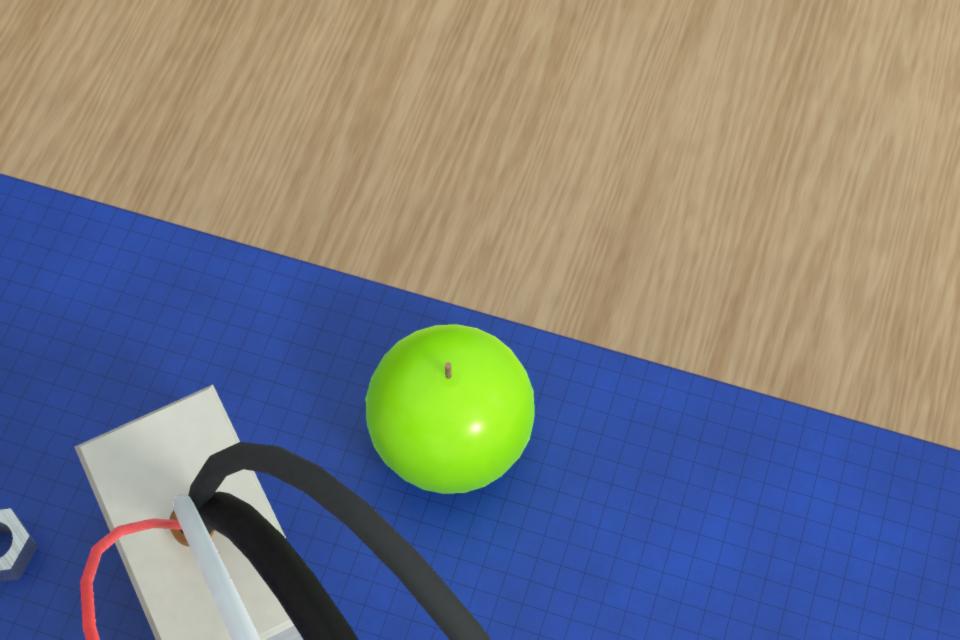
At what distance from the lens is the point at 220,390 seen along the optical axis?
65.6cm

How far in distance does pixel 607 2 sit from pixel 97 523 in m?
1.145

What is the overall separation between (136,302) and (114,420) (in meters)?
0.057

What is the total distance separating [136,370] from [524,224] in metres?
0.894

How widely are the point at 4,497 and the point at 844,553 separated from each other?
1.139ft

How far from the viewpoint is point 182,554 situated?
1.820ft

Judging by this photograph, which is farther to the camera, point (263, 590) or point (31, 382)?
point (31, 382)

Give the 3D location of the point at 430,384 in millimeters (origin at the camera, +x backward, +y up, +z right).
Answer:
(-589, -25, -19)

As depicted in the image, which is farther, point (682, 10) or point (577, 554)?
point (682, 10)

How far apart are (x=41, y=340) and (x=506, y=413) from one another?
0.217 m

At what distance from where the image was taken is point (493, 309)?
1482 mm

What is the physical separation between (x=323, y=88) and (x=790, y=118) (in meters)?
0.487

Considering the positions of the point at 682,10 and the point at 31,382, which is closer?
the point at 31,382

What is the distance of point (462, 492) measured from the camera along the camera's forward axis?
613mm

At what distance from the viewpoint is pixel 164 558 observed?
554 millimetres

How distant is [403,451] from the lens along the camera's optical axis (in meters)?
0.593

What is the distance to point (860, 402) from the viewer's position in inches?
56.57

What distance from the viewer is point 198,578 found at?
1.806ft

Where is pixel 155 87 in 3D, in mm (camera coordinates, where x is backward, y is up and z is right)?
(-1601, 244, -340)

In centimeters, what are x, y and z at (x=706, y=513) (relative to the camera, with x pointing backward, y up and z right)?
(-63.0, -8.0, 9.4)

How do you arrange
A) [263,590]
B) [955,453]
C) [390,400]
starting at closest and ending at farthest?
[263,590] < [390,400] < [955,453]

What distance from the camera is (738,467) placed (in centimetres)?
63.9

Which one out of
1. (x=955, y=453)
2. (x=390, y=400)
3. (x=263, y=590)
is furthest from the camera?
(x=955, y=453)
